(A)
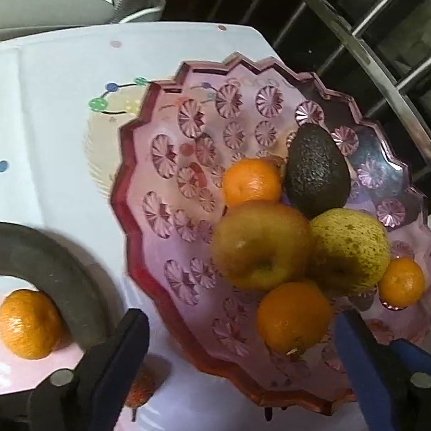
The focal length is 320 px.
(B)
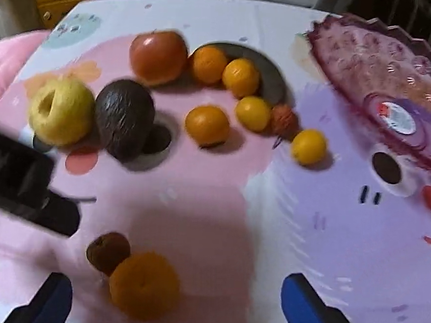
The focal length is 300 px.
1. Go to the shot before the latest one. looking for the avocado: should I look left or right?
Right.
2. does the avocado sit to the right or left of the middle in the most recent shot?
Left.
